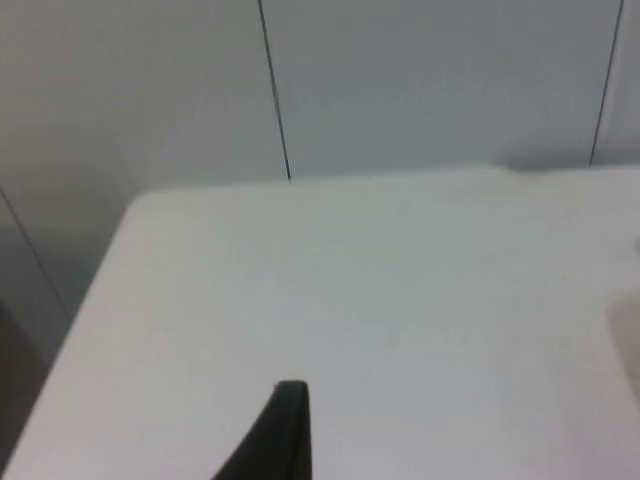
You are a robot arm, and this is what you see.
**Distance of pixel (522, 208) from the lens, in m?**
~0.759m.

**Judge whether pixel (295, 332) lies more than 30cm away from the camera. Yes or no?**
Yes.

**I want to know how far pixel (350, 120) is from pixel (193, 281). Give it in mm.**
~289mm.

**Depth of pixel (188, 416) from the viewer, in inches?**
~21.4in.

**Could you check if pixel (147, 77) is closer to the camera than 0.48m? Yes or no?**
No.

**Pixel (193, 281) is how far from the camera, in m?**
~0.695m.

